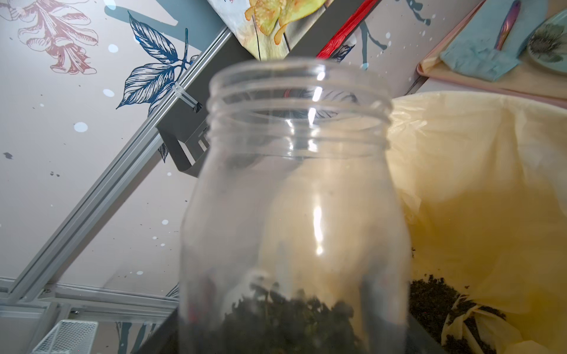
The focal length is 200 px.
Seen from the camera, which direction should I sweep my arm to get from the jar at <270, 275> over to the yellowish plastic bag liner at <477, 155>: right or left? right
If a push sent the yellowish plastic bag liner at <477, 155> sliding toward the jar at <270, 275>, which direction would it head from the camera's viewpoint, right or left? left
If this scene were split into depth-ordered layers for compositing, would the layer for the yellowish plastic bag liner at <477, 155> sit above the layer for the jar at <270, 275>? no
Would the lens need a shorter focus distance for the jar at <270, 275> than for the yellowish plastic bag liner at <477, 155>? yes
